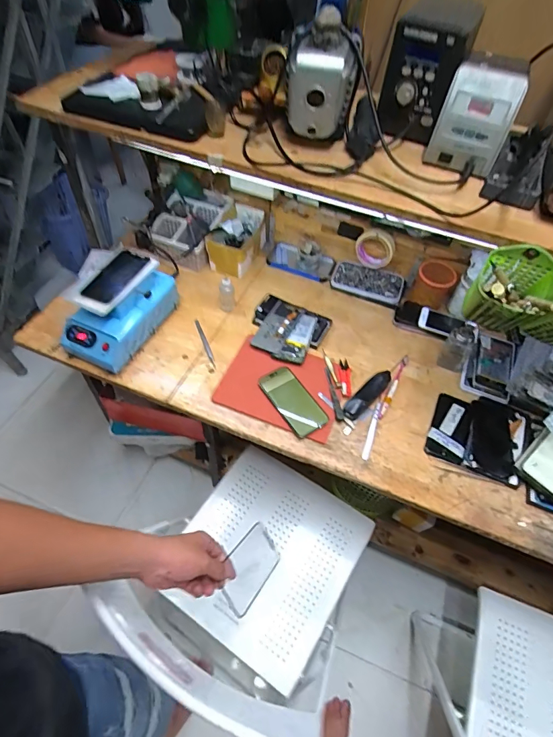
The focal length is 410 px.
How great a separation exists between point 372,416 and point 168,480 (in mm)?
937

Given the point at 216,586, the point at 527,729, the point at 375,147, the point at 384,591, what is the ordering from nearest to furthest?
1. the point at 216,586
2. the point at 375,147
3. the point at 527,729
4. the point at 384,591

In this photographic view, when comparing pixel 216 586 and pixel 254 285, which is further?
pixel 254 285

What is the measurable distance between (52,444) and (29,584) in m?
1.292

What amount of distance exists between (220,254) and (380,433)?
549mm

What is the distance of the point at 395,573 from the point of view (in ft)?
4.169

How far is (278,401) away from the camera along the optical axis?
2.720 ft

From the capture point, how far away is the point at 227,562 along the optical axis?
2.001ft

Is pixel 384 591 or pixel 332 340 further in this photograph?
pixel 384 591

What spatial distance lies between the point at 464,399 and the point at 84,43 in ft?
6.083

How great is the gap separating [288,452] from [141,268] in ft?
1.574

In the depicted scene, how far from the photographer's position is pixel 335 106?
0.585 meters

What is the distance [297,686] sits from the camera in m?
0.793

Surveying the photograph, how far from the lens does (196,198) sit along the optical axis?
1005mm

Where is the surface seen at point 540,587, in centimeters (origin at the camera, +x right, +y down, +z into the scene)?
(71.7, 59.5, 110.8)

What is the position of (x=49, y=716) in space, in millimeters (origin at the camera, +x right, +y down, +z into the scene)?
(-158, 243, 286)

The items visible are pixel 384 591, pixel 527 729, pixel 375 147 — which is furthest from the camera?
pixel 384 591

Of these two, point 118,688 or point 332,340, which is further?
point 332,340

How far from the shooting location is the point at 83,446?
1571 mm

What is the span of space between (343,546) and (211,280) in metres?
0.707

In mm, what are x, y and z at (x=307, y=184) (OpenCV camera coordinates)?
(45, -274, 607)

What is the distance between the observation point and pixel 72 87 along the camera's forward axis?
0.681 m

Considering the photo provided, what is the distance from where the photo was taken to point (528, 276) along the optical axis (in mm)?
582
